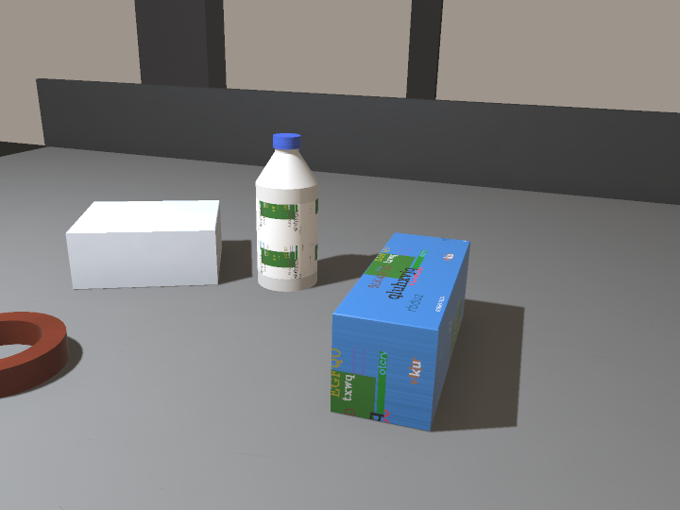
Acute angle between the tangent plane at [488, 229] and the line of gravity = 90°
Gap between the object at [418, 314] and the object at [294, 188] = 3.9 in
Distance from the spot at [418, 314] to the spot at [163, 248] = 13.7 in
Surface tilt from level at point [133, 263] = 90°
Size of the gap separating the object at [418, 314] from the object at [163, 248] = 7.9 in
